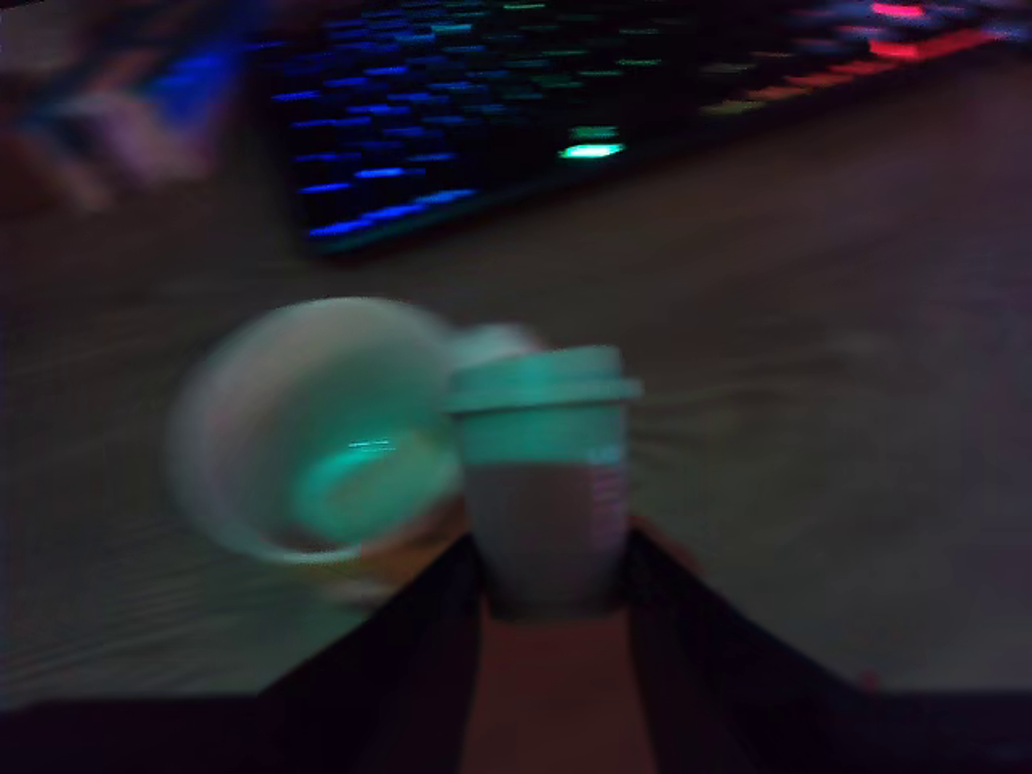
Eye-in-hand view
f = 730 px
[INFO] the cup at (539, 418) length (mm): 41
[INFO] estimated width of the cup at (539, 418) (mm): 26
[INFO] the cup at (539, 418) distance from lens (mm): 104
